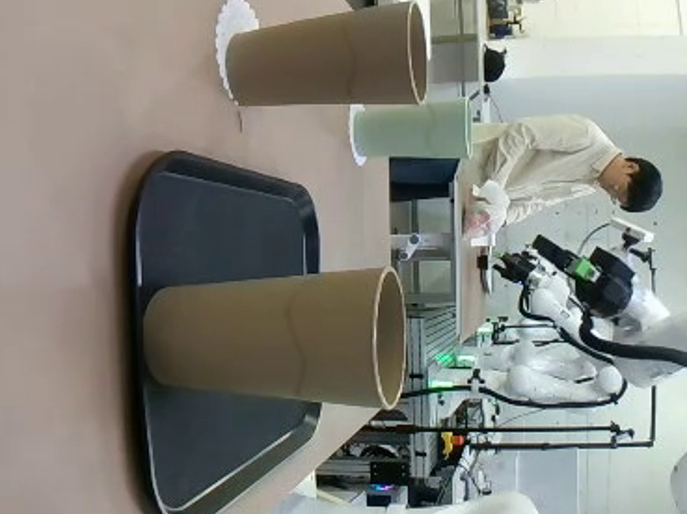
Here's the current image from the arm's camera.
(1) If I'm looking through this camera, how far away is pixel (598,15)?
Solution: About 390.2 centimeters
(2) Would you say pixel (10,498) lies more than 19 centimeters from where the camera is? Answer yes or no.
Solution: Yes
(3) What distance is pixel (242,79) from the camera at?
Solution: About 54.1 centimeters
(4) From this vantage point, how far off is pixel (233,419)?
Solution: About 55.4 centimeters
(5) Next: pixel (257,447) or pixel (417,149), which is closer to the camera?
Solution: Pixel (257,447)
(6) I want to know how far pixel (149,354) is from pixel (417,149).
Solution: About 58.3 centimeters
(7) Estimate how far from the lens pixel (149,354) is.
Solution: About 41.4 centimeters
